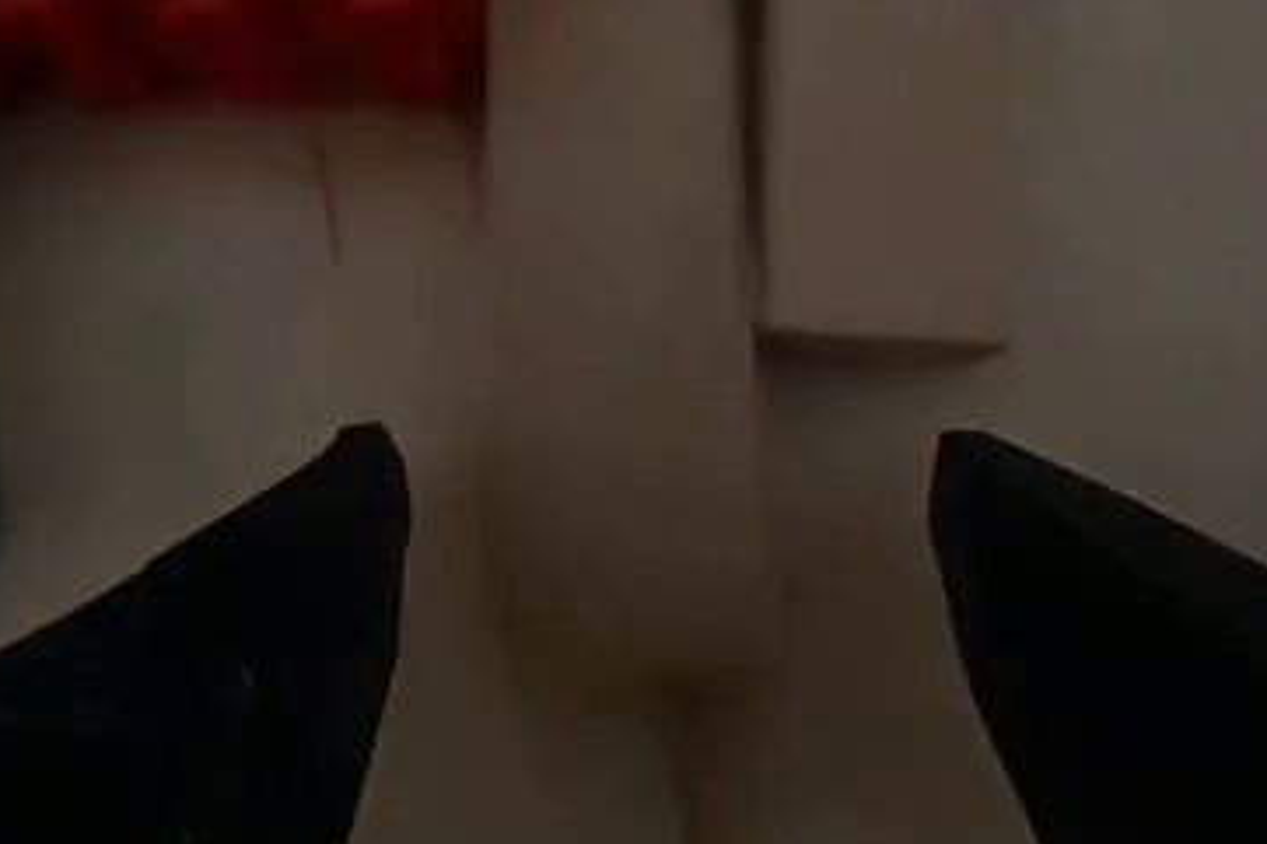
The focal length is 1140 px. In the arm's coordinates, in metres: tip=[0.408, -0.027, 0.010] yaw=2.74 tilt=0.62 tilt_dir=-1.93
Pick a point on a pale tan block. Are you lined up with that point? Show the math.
Pale tan block: at (621, 450)
Where the gripper would land if it went straight down: (690, 488)
Gap right in the picture ≈ -0.007 m
Gap up in the picture ≈ 0.004 m
Picture right, in the arm's axes = (cos(yaw), sin(yaw)) = (cos(2.74), sin(2.74)) = (-0.920, 0.391)
Picture up, in the arm's axes = (-sin(yaw), cos(yaw)) = (-0.391, -0.920)
Move = gap right · picture right + gap up · picture up = -0.007 · (-0.920, 0.391) + 0.004 · (-0.391, -0.920) = (0.005, -0.006) m
Goal = tip + move = (0.408, -0.027) + (0.005, -0.006) = (0.413, -0.033) m
Length of the move = √(0.005² + (-0.006)²) = 0.008 m
Lined up (within 0.02 m)? 0.008 < 0.02, so yes
